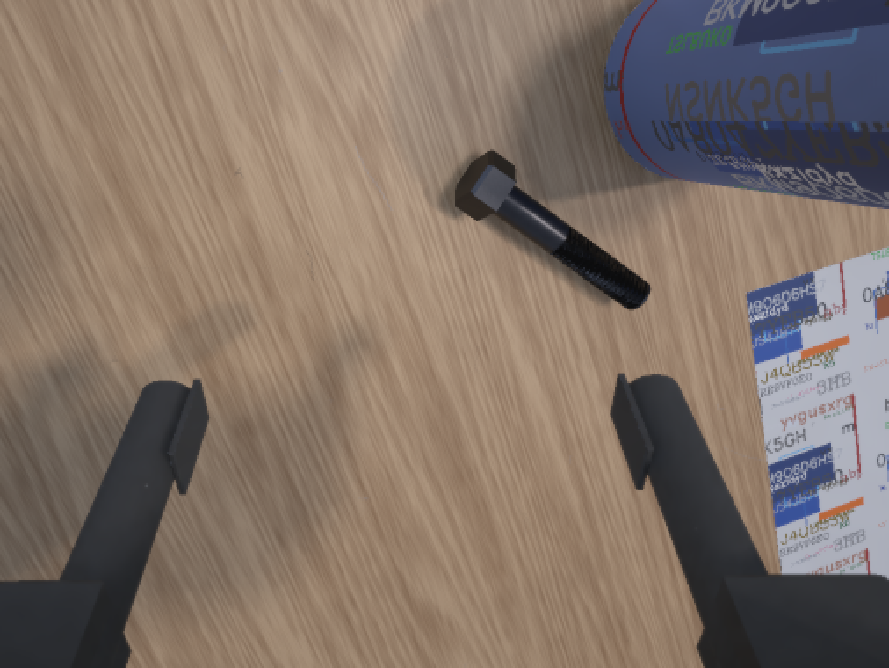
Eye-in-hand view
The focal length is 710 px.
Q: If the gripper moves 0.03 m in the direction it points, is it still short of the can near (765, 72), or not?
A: Yes.
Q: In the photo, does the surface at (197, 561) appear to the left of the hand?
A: Yes.
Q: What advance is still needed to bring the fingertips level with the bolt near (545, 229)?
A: About 0.100 m.
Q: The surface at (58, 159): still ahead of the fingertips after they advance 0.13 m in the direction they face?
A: No.
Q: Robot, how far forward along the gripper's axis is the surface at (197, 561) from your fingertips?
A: About 0.049 m.
